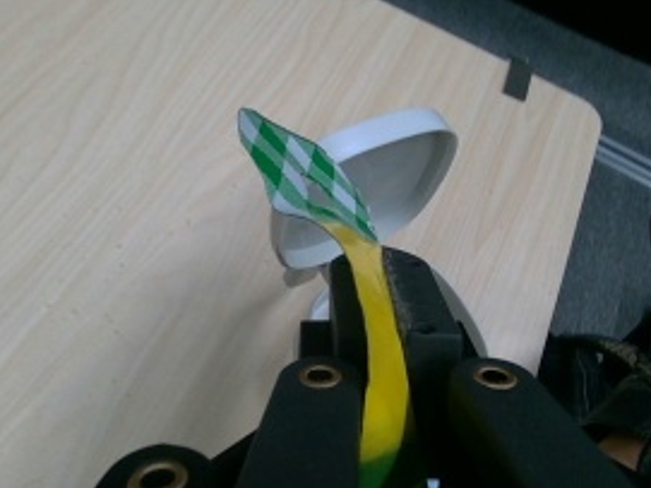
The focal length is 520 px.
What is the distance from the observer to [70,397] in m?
0.288

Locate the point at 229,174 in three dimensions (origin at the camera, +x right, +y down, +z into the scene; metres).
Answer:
(-0.068, -0.049, 0.373)

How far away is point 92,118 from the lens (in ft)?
1.231

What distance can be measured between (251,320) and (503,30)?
1468 millimetres

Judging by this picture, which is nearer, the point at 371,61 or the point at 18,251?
the point at 18,251

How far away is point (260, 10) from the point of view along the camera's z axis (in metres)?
0.455

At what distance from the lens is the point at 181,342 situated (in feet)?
1.025

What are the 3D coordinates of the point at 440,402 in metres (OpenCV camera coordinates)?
(0.017, 0.023, 0.076)

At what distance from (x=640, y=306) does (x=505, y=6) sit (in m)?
0.938

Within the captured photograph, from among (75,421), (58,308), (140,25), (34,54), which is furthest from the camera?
(140,25)

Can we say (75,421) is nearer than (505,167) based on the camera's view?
Yes

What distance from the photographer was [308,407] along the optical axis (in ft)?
0.211

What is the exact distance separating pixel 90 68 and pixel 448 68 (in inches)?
11.59

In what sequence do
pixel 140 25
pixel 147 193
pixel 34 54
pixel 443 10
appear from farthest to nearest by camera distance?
pixel 443 10
pixel 140 25
pixel 34 54
pixel 147 193

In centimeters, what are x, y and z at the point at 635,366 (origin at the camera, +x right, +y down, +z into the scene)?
(16.7, 6.6, 27.7)

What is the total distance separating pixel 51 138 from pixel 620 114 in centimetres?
152.9

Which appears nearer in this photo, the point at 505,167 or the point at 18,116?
the point at 18,116

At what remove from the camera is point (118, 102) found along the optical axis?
1.266 feet

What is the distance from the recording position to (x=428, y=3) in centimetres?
149.1

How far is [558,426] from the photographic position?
6.0cm

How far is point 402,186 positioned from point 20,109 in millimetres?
294

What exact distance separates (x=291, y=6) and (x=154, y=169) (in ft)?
0.678

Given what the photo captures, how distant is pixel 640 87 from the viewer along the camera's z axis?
1.532 meters
